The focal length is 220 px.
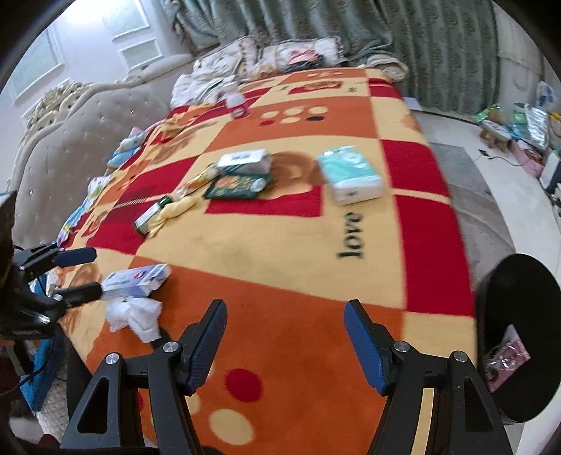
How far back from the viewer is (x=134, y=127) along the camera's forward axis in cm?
100.6

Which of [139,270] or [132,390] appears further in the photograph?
[139,270]

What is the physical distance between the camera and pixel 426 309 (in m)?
0.140

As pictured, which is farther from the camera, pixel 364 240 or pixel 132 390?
pixel 364 240

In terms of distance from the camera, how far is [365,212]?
8.25 inches

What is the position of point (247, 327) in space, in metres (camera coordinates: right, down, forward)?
(-0.030, 0.067, 0.173)

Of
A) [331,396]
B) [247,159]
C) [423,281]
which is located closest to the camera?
[331,396]

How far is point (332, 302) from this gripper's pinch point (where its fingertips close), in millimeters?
56

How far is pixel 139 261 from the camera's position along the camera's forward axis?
0.856 ft

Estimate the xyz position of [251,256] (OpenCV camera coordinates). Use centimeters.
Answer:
(-3.0, 0.8, 21.5)

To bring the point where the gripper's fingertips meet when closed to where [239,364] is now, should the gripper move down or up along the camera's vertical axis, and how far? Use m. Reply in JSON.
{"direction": "down", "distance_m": 0.057}

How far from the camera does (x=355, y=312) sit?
0.102m

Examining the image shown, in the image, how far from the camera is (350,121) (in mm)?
338

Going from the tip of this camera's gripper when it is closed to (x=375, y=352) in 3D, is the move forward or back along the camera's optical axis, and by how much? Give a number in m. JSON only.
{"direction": "back", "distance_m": 0.059}

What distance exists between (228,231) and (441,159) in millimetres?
1265

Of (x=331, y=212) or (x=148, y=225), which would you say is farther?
(x=148, y=225)

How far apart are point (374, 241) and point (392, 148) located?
178 millimetres

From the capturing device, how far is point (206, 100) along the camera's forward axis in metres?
1.233

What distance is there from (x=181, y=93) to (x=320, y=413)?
6.452 ft

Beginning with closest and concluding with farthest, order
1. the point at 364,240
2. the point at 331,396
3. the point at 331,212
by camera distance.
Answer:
the point at 331,396
the point at 364,240
the point at 331,212

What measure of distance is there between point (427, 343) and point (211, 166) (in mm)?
364

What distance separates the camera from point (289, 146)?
0.322 metres

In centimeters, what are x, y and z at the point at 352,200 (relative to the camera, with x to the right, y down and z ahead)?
(7.4, -5.1, 21.4)

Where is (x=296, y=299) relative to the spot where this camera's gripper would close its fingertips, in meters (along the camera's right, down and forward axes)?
(0.011, 0.006, 0.048)

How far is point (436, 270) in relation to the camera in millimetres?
155

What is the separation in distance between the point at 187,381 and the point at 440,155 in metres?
1.421

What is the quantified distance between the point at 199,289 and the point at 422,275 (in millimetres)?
212
